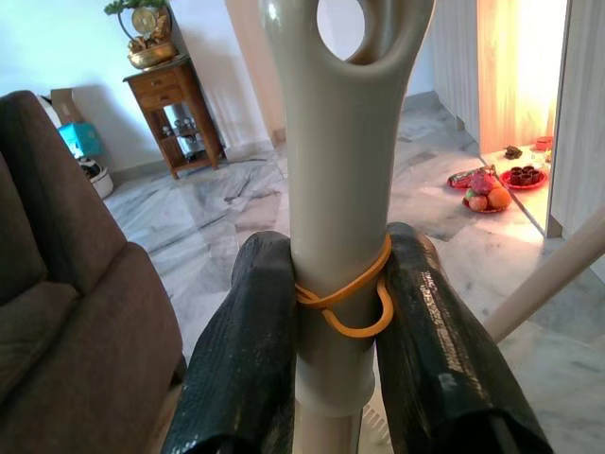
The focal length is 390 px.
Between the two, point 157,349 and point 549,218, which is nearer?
point 157,349

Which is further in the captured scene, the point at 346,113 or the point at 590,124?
the point at 590,124

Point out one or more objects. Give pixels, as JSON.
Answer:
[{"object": "orange rubber band", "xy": [344, 301]}]

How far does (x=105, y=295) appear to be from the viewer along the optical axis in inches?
32.12

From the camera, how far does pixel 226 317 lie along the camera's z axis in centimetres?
6.3

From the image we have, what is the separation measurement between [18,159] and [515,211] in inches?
57.81

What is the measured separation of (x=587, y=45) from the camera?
871 mm

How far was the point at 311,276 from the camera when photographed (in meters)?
0.08

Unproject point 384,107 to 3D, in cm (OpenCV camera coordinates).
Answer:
(1.3, -2.0, 6.4)

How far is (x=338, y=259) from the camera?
0.07m

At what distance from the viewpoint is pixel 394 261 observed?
74mm

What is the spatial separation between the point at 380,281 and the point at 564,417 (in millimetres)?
965

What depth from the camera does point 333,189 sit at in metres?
0.07

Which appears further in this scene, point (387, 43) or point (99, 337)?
point (99, 337)

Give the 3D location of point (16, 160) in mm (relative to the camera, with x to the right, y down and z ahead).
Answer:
(-566, -127, 761)

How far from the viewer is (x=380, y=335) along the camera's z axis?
2.94 inches

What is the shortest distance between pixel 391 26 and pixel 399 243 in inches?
1.58

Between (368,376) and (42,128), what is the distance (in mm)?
923
